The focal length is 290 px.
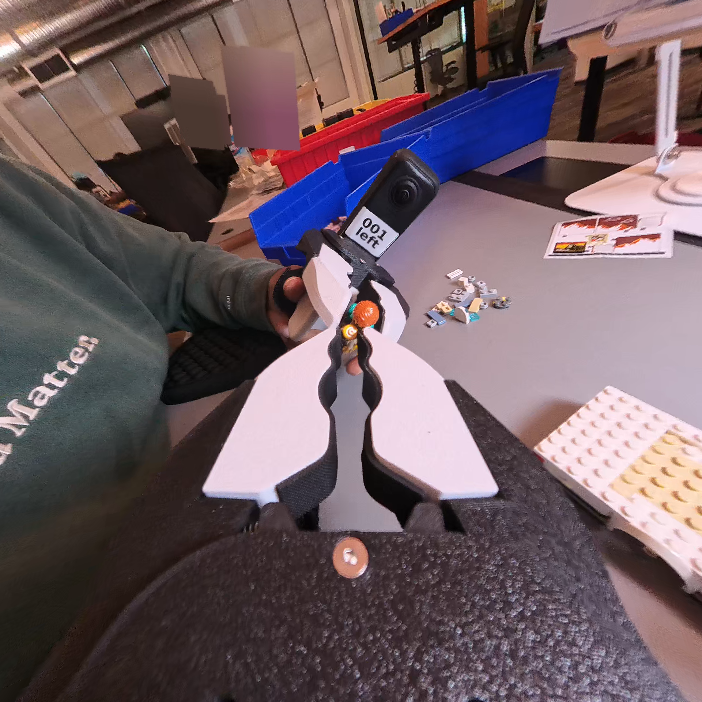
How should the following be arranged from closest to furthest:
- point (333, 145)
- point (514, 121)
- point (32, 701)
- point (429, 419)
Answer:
point (32, 701)
point (429, 419)
point (514, 121)
point (333, 145)

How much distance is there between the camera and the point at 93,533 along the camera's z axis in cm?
20.1

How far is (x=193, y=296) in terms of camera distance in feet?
1.28

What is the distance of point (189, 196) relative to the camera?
3.845 feet

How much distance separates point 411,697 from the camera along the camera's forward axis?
3.7 centimetres

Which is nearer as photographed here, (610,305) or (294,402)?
(294,402)

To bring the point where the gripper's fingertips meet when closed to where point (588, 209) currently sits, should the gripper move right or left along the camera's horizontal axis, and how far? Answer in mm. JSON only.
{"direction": "right", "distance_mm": 286}

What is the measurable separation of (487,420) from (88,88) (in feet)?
24.03

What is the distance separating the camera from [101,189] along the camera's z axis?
166.24 inches

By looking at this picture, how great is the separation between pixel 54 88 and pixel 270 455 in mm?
7400

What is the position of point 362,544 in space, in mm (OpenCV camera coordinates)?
(2, 34, 52)

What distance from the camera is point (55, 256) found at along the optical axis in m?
0.26

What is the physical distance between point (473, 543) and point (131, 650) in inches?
2.09

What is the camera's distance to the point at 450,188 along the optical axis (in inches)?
22.22

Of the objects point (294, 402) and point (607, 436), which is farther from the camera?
point (607, 436)

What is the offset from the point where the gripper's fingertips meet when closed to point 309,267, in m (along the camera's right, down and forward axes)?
(-0.025, -0.042, 0.033)

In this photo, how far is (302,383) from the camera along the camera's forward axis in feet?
0.31

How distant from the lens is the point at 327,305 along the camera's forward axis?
5.85 inches

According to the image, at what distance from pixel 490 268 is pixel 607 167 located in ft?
0.91

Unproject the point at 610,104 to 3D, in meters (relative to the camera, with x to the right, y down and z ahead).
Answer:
(2.497, -2.371, 2.832)

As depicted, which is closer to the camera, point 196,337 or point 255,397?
point 255,397

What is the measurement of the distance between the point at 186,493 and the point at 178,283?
1.315 feet

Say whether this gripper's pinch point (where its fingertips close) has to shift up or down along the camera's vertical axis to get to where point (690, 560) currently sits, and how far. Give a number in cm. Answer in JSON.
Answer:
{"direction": "down", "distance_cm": 9.2}

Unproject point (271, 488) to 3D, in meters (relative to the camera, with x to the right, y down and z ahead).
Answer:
(-0.017, 0.030, 0.064)

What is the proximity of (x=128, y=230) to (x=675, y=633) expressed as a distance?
1.732 ft

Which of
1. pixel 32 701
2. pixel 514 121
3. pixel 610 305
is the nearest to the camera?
pixel 32 701

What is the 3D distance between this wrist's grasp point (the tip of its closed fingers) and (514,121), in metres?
0.67
